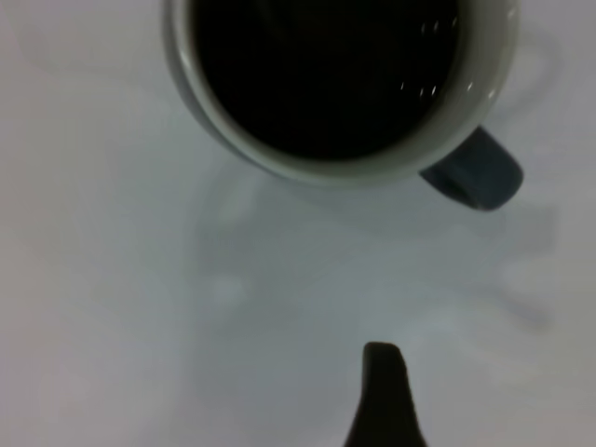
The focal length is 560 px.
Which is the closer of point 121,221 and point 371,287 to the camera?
point 121,221

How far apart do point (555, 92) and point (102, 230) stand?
207mm

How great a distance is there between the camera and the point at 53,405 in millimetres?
257

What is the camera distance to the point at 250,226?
0.818ft

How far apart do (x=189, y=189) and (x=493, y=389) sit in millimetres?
184

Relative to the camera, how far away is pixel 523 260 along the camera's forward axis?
0.900 feet

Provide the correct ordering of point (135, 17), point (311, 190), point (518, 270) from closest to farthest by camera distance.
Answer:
1. point (135, 17)
2. point (311, 190)
3. point (518, 270)

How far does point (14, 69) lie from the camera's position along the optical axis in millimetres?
220

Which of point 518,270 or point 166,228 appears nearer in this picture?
point 166,228

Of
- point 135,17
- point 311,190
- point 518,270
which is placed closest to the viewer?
point 135,17

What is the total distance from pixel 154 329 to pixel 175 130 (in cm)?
8.9

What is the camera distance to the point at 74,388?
0.843 feet

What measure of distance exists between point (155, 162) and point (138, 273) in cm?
4.9

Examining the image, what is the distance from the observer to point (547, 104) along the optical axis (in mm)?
256

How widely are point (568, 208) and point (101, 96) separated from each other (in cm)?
21.5

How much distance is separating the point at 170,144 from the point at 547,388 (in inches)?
8.89

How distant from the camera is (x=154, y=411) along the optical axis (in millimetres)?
266

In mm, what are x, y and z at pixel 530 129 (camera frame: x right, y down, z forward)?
(107, -44, 257)

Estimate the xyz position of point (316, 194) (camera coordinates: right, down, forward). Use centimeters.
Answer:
(1.0, -1.5, 25.0)

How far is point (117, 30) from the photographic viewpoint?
222mm

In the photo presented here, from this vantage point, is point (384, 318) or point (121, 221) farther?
point (384, 318)

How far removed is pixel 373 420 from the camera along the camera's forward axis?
0.094 m

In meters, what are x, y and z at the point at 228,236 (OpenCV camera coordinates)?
(-0.028, 0.003, 0.249)
